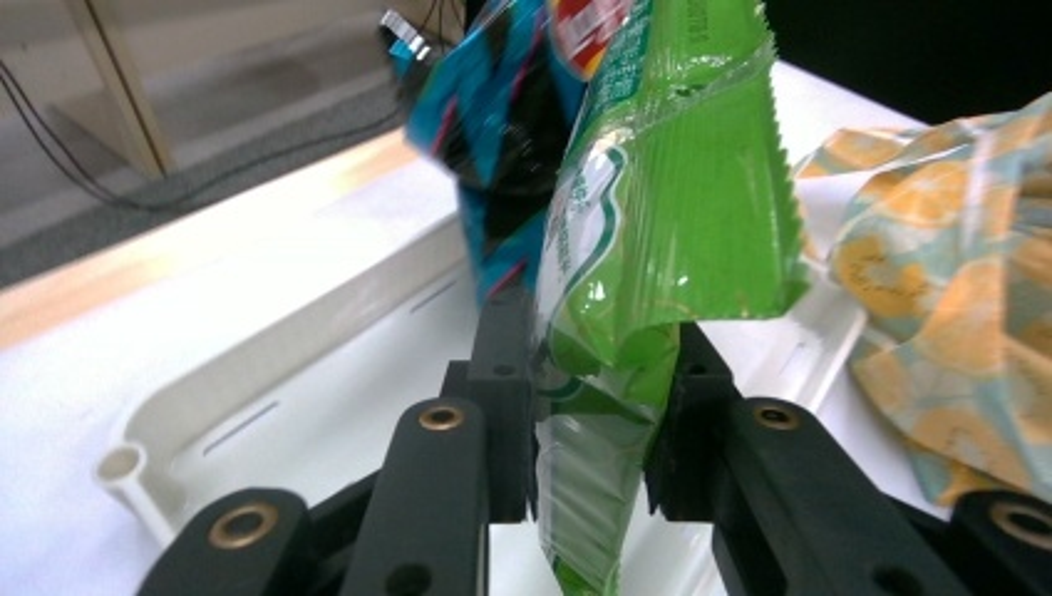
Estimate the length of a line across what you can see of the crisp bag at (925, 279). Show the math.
Real size ≈ 19.7 cm
Opposite edges: (925, 130), (925, 487)
Size in the image = 487 - 130 = 357 px
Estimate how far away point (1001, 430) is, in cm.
22.5
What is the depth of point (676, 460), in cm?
8.0
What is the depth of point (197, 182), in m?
1.302
